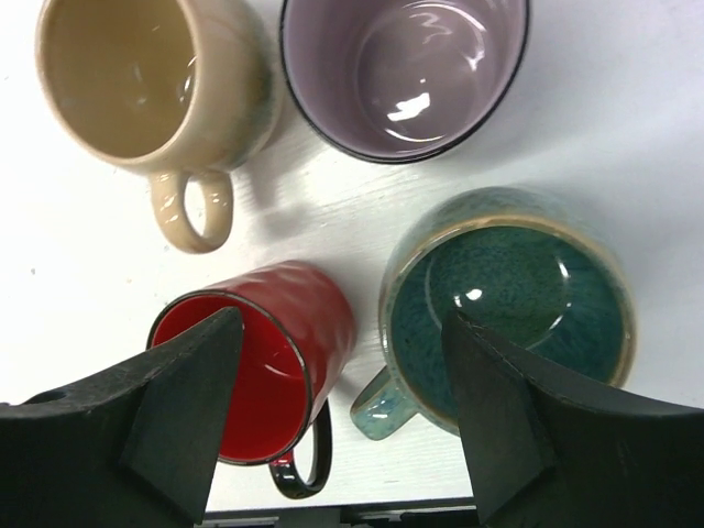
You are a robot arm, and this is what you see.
the purple mug seen at (405, 72) separation from fingertips (cm): 14.5
measured fingertip distance to the teal mug seen at (510, 309) (cm): 12.2
the red mug seen at (252, 363) lateral position vs fingertips (cm; count right as positive): -6.0
the beige mug seen at (139, 72) forward distance from tips along the gripper's axis (cm): 13.9
the beige mug seen at (139, 72) left/right of gripper: left
the red mug seen at (252, 363) forward offset from the fingertips along the gripper's axis (cm): 4.9
